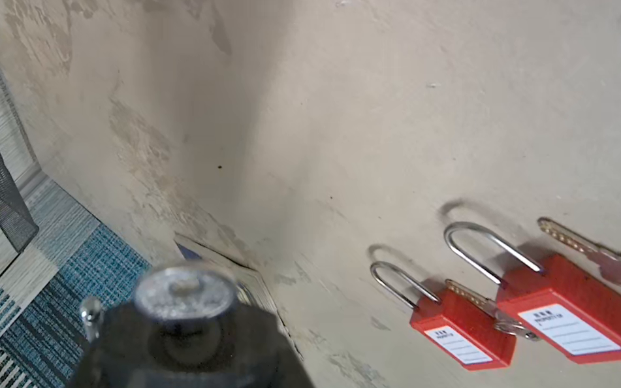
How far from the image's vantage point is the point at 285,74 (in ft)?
0.838

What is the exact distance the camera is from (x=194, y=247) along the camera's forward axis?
538 mm

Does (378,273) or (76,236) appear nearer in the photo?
(378,273)

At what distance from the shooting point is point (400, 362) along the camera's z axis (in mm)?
463

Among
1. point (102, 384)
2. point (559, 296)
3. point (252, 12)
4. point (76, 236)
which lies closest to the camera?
point (102, 384)

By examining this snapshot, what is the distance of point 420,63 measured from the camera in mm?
213

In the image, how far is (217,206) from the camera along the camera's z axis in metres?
0.430

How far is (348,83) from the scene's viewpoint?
24.0 centimetres

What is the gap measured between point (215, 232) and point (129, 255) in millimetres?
409

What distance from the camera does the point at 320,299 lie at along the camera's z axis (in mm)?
455

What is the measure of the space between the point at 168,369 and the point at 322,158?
8.84 inches

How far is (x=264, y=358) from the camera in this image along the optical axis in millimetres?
86

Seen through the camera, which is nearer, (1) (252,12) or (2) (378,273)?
(1) (252,12)

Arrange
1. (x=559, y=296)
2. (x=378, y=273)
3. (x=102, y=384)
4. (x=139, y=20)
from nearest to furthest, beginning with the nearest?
(x=102, y=384)
(x=559, y=296)
(x=139, y=20)
(x=378, y=273)

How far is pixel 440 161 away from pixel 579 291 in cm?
8.0

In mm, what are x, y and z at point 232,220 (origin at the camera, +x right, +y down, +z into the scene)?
(-77, 24, 435)

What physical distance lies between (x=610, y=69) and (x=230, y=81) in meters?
0.184

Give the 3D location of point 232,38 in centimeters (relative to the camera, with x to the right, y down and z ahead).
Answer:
(-4.6, -8.6, 25.2)

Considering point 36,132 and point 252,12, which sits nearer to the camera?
point 252,12

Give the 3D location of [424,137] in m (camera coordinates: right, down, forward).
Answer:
(0.054, -0.028, 0.245)

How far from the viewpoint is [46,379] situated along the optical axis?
0.694 meters

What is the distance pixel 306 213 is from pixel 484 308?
0.121 meters

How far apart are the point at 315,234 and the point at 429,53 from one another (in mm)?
193
